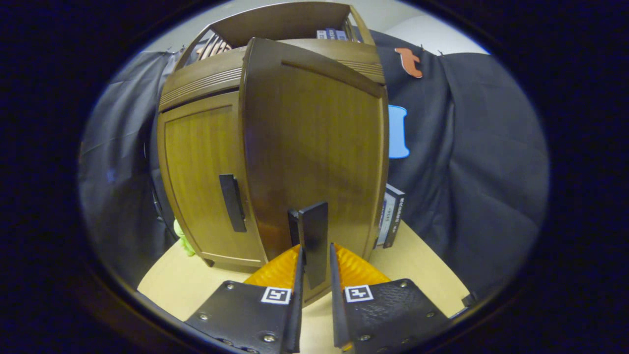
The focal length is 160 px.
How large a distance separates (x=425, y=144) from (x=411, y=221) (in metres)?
0.48

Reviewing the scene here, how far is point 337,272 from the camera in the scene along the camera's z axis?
0.266 ft

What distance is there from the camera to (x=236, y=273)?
1.193 ft

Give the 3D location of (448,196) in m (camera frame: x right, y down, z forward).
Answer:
(0.748, 0.100, 0.641)

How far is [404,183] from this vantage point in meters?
0.68

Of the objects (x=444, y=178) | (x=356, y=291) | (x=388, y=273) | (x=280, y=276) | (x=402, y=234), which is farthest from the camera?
(x=444, y=178)

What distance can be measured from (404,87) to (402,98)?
8.6 centimetres

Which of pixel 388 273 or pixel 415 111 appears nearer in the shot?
pixel 388 273

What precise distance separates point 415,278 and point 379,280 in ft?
1.47

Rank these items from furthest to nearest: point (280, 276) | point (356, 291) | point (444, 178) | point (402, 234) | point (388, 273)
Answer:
point (444, 178) → point (402, 234) → point (388, 273) → point (280, 276) → point (356, 291)

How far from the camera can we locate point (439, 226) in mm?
686

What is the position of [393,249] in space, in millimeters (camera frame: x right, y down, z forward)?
(282, 278, 463)

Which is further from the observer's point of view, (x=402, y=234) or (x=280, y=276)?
(x=402, y=234)

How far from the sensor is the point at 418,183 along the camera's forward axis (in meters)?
0.68

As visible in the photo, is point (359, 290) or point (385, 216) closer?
point (359, 290)

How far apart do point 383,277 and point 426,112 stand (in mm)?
866

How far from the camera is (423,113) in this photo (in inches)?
23.13

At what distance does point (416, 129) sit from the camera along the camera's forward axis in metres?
0.61

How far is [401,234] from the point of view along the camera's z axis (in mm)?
538

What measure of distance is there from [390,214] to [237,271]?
1.701 feet

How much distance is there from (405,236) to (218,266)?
2.297ft

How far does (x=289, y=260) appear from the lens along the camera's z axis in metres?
0.10

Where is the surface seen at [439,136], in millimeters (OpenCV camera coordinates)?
(651, -259, 607)
